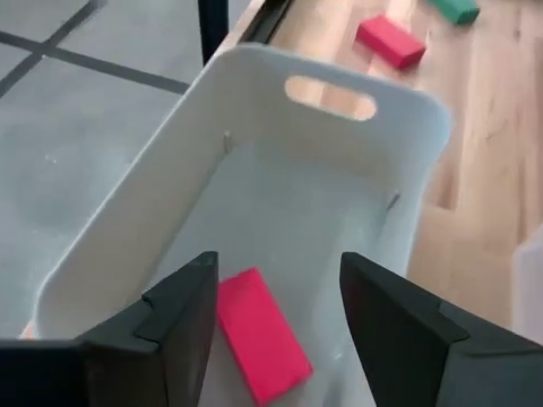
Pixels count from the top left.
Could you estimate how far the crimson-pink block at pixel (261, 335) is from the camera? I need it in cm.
Roughly 17.8cm from the viewpoint.
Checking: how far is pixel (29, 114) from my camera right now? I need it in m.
About 1.396m from the camera.
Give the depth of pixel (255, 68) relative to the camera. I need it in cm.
Pixel (255, 68) sits about 22.9cm away.
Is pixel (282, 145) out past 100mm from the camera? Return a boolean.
true
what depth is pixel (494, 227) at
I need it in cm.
Around 25.7cm.
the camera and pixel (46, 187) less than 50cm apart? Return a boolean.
false
